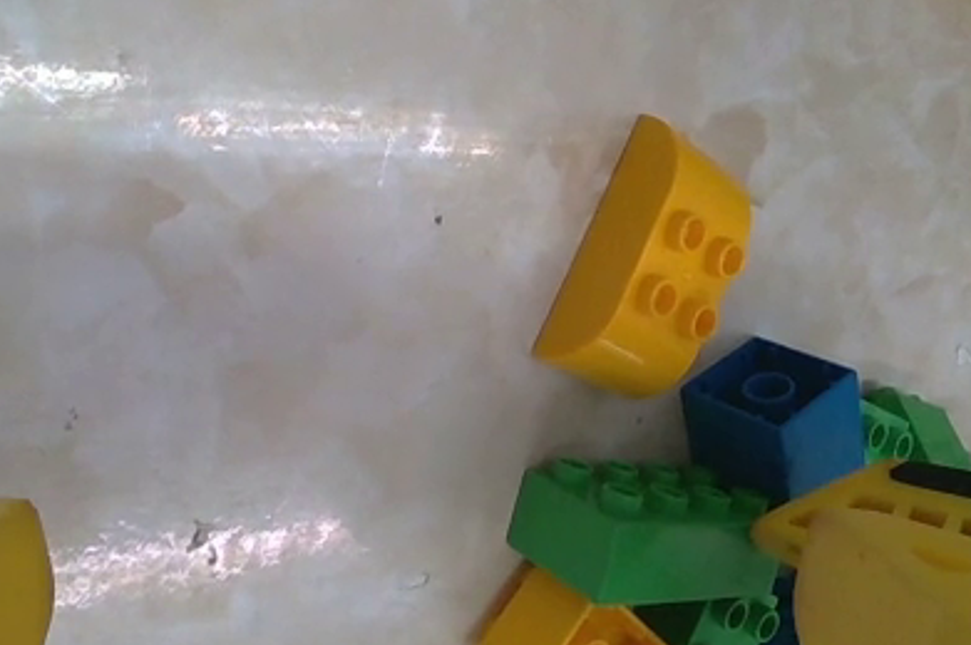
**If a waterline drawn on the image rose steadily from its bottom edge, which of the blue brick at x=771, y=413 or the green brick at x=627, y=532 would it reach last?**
the blue brick

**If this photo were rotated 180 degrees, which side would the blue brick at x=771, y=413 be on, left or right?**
left

